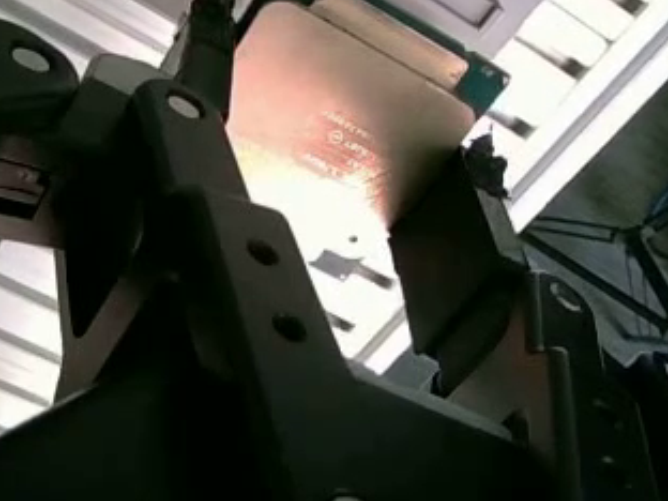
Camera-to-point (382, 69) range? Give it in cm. 14 cm, roughly.
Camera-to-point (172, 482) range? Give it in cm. 7 cm, roughly.
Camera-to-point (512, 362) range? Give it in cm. 11 cm, roughly.
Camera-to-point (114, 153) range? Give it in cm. 10 cm, roughly.
